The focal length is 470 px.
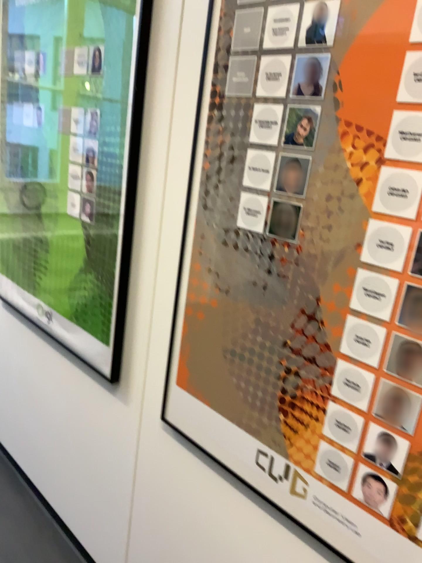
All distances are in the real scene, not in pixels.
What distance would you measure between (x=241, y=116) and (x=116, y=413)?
3.26ft

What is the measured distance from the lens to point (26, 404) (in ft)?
6.64

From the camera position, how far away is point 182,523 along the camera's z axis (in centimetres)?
132

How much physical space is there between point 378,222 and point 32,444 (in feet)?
5.92

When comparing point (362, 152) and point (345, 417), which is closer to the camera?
point (362, 152)

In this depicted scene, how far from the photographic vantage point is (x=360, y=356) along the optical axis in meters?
0.85

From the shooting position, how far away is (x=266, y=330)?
1.00 m

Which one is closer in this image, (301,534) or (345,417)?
(345,417)

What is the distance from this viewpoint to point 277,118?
0.93 meters

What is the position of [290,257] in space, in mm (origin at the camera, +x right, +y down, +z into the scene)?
(159, -36, 935)

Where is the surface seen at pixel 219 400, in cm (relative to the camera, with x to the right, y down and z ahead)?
(2, 30, 112)

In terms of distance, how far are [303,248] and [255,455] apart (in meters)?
0.49

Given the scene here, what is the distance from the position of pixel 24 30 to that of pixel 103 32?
50 centimetres

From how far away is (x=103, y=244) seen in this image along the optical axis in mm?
1408

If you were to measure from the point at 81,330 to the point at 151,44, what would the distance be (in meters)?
0.89

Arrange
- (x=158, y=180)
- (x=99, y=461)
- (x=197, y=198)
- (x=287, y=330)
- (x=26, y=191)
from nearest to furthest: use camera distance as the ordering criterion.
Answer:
(x=287, y=330), (x=197, y=198), (x=158, y=180), (x=99, y=461), (x=26, y=191)

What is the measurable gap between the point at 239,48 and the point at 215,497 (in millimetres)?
1065

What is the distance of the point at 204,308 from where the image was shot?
3.70 ft

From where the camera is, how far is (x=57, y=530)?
189 cm

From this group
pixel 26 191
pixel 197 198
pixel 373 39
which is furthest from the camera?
pixel 26 191

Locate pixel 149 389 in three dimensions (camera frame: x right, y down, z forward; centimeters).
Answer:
(-17, 33, 135)

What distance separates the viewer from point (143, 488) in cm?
143

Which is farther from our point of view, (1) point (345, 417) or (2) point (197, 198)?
(2) point (197, 198)
